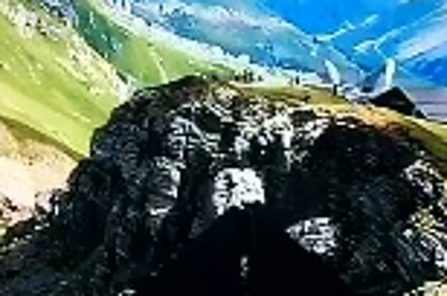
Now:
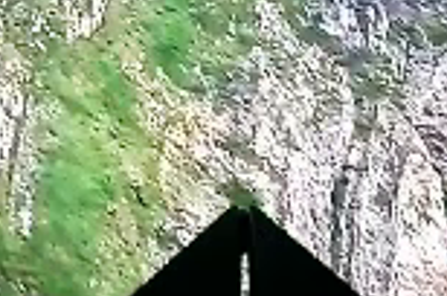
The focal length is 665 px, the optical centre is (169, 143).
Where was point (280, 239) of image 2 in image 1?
on the gripper
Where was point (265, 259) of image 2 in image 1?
on the gripper
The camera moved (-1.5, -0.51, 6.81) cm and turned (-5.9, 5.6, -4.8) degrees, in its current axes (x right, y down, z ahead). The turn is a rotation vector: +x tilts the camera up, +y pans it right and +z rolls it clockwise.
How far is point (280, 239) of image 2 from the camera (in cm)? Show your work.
In image 1: it moves with the camera, so can't triangulate
Depth ≈ 14.1 cm
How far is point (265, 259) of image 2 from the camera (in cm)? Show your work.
In image 1: it moves with the camera, so can't triangulate
Depth ≈ 13.4 cm
